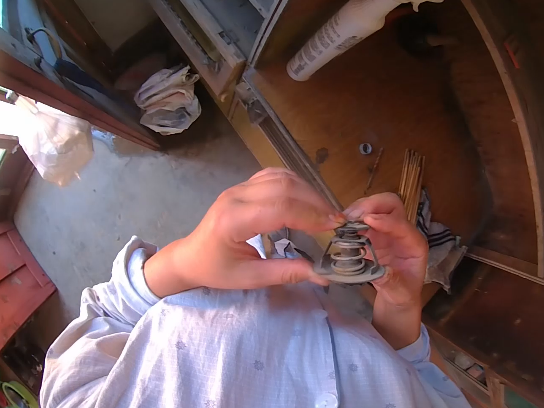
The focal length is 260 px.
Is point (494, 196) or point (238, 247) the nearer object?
point (238, 247)

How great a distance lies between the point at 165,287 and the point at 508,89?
1.799ft

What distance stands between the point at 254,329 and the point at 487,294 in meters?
0.781

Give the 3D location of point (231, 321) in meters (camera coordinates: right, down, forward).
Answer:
(-0.035, 0.092, 0.191)

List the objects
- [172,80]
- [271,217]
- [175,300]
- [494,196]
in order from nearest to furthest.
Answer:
1. [271,217]
2. [175,300]
3. [494,196]
4. [172,80]

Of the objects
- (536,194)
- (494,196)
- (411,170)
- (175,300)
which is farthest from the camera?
(494,196)

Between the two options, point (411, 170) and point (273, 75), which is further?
point (411, 170)

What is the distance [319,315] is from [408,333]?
5.19 inches

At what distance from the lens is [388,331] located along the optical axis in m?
0.267

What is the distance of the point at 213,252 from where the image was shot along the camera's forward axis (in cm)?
17.7

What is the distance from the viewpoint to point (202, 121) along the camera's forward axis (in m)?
1.316

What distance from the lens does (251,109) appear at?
0.682m

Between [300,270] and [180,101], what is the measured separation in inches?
40.56

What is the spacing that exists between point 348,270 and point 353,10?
0.305 meters

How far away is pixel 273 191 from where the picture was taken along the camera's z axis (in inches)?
6.73

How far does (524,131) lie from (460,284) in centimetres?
59.8

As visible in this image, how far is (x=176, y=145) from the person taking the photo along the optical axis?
1.282m

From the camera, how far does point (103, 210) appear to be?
1.201 m

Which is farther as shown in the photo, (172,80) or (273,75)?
(172,80)

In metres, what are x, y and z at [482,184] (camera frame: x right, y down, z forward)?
(0.705, -0.085, 0.663)

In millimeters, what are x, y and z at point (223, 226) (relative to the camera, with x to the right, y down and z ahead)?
(-32, 14, 167)

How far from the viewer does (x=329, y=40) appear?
0.319 metres

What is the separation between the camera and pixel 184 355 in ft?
0.517
